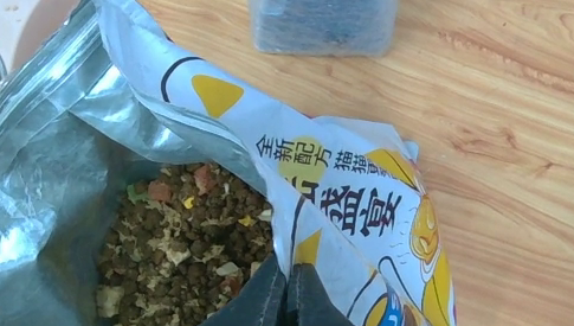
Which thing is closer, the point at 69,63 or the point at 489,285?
the point at 69,63

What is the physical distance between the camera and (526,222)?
0.412m

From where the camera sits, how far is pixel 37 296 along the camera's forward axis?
232mm

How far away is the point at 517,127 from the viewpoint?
42.2 centimetres

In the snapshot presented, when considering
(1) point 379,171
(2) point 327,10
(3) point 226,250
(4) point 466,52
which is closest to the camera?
(1) point 379,171

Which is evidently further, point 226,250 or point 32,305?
point 226,250

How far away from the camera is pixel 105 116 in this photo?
208mm

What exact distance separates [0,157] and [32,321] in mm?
84

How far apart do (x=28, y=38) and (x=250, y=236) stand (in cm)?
24.5

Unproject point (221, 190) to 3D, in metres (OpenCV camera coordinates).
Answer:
(-0.038, 0.016, 0.299)

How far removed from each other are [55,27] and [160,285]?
242 millimetres

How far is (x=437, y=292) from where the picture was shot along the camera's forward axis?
0.249 meters

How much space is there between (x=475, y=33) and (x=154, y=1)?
0.275m

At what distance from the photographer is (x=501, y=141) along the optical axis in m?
0.421

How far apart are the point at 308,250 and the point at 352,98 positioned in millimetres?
300

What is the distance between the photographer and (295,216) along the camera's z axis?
14.5cm

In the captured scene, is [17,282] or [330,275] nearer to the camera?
[330,275]

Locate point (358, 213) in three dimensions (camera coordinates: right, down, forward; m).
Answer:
(0.029, 0.021, 0.201)

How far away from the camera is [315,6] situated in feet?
1.154

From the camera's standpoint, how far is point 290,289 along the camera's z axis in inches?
4.55

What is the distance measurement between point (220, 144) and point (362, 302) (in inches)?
2.81

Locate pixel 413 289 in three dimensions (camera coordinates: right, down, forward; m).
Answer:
(0.058, 0.058, 0.224)

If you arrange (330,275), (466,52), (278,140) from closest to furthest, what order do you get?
(330,275)
(278,140)
(466,52)
